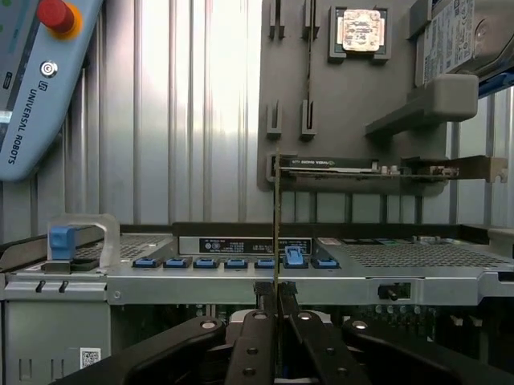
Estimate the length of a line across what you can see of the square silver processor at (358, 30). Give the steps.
Physical span ≈ 4.9 cm
Edge pixels: (337, 30), (384, 30)
Span in pixels = 384 - 337 = 47 px
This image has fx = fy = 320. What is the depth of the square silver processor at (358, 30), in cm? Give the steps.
Depth = focal length · physical span / span in pixels = 320 · 4.9 / 47 = 33.4 cm
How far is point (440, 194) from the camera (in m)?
0.355
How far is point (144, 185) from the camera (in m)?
0.355
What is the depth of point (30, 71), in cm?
31.6
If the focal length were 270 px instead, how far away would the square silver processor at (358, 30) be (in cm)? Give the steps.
Depth = focal length · physical span / span in pixels = 270 · 4.9 / 47 = 28.1 cm
